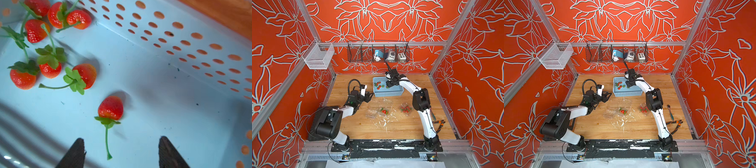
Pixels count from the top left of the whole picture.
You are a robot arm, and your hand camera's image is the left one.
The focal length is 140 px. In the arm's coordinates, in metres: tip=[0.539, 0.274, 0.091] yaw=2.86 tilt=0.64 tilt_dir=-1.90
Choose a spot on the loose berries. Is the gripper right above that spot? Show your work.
Loose berries: pixel (35, 32)
Where the gripper would land: (121, 124)
Error right in the image ~ -0.092 m
Error up in the image ~ 0.090 m
Image right, in the arm's axes = (cos(yaw), sin(yaw)) = (cos(2.86), sin(2.86)) = (-0.961, 0.278)
Image up, in the arm's axes = (-sin(yaw), cos(yaw)) = (-0.278, -0.961)
Move = error right * image right + error up * image up = -0.092 * (-0.961, 0.278) + 0.090 * (-0.278, -0.961) = (0.063, -0.112) m
New position = tip + move = (0.539, 0.274) + (0.063, -0.112) = (0.602, 0.162) m
Distance to move = sqrt(0.063**2 + (-0.112)**2) = 0.129 m
Lined up (within 0.02 m)? 0.129 >= 0.02, so no
